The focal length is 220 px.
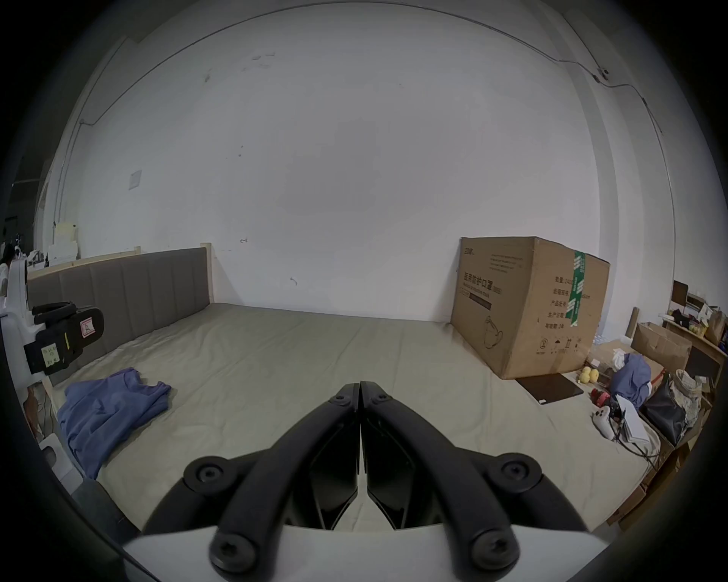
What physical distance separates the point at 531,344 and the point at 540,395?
0.184 meters

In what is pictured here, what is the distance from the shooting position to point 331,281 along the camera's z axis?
1187 mm

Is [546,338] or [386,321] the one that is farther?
[386,321]

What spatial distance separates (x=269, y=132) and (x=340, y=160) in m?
0.512

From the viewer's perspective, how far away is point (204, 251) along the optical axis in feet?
3.535

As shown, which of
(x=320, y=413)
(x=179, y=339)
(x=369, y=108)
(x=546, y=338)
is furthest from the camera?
(x=369, y=108)

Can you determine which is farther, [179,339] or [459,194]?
[459,194]

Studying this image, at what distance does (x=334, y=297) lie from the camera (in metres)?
1.205

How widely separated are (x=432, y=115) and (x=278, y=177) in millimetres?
974

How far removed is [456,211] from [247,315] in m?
1.280

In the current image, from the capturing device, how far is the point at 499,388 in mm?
574

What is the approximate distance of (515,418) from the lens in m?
0.430

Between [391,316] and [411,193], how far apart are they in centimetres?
69.6

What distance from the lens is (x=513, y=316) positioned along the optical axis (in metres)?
0.628

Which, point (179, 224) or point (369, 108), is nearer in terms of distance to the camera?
point (369, 108)

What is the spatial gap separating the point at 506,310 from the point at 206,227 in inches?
65.98

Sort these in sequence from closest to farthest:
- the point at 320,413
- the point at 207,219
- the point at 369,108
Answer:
the point at 320,413 < the point at 369,108 < the point at 207,219

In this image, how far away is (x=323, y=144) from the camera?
1014 millimetres

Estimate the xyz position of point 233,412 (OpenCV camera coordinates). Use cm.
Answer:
(-31.5, 29.3, 40.4)

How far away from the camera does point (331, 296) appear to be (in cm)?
120.4

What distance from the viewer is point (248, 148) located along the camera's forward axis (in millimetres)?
1014

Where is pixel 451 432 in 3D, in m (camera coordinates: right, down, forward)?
(0.206, 0.335, 0.413)

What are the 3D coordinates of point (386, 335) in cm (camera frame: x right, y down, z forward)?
(10.1, 20.0, 95.6)
